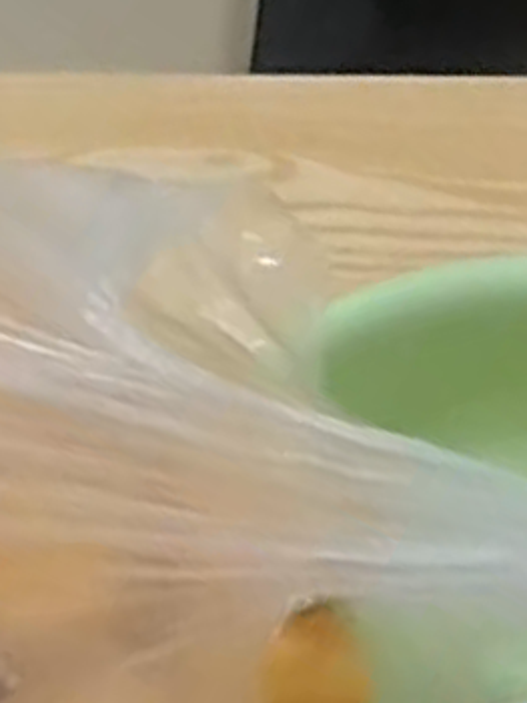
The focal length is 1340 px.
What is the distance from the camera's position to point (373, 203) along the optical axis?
70.2cm

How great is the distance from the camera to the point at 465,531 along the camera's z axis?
24.8 cm

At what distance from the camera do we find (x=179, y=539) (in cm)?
23.7

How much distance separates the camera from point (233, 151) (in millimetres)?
709

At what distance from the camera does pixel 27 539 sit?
22.7 centimetres

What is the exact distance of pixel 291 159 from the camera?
0.707m

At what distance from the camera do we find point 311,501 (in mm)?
241

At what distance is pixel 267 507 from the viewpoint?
0.240 metres

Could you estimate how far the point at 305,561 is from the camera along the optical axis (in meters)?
0.242
